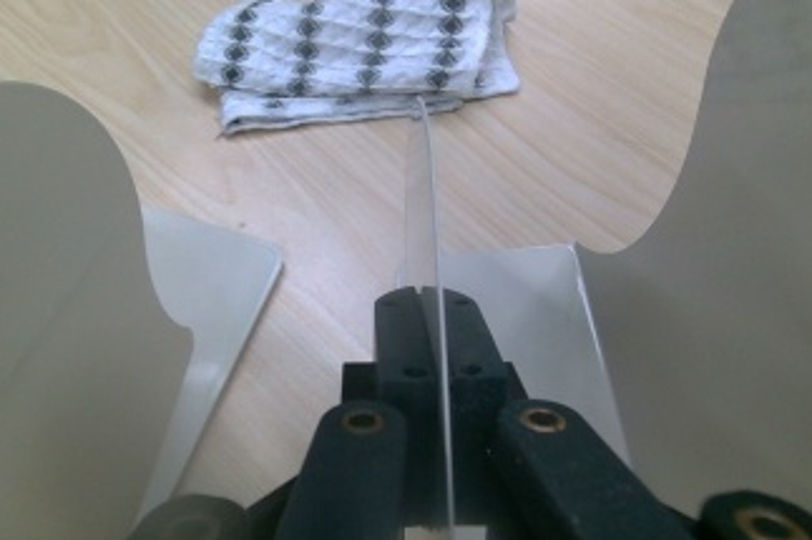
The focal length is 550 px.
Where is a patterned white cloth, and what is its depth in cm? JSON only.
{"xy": [320, 59], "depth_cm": 27.7}
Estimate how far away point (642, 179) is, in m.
0.271
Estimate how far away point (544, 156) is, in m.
0.277
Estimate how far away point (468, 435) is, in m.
0.080
